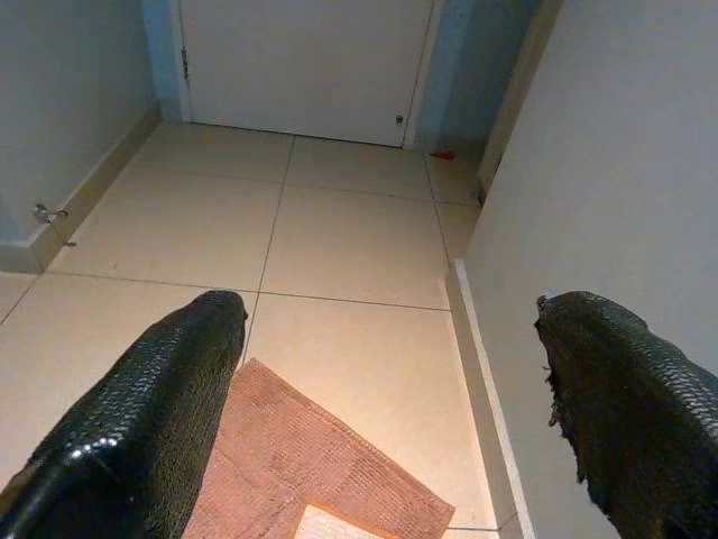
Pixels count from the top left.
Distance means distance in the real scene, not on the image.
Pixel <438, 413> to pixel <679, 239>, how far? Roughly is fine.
About 577 millimeters
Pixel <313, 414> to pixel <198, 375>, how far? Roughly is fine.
About 875 millimeters
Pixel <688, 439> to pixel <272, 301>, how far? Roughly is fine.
About 1052 millimeters
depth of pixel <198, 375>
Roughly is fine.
About 71 millimeters
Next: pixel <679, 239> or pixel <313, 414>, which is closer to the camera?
Pixel <679, 239>
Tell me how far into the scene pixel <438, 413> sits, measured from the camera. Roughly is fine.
About 927 millimeters
